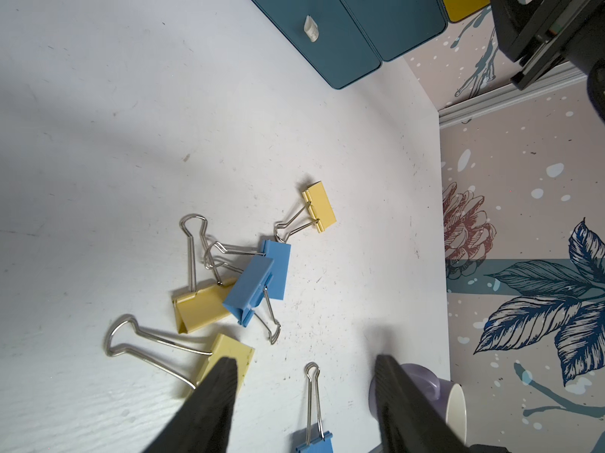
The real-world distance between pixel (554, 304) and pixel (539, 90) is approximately fifty-one centimetres.
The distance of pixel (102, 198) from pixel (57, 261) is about four centimetres.
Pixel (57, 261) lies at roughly fifteen centimetres from the camera.
